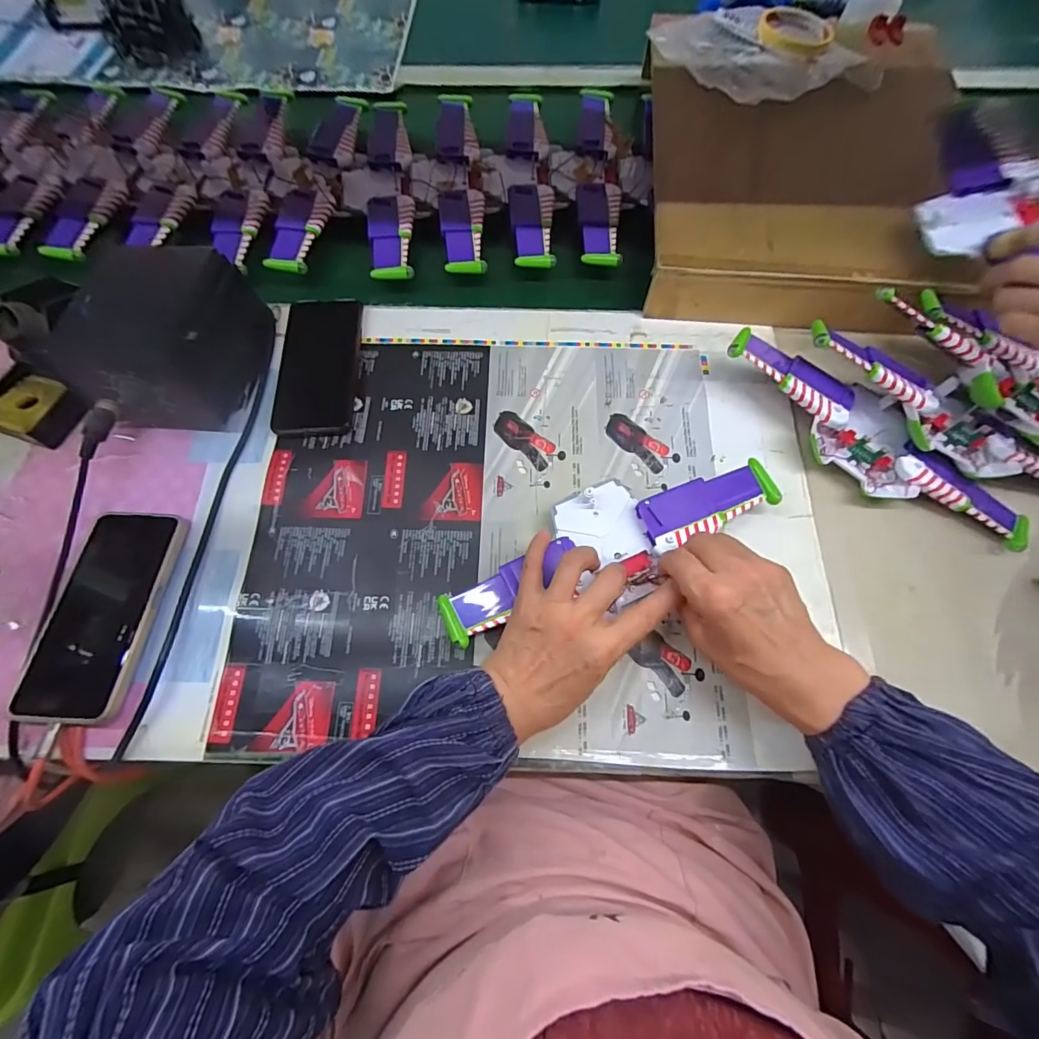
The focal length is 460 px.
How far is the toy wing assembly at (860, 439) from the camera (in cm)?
41.2
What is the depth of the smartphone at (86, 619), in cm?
36.9
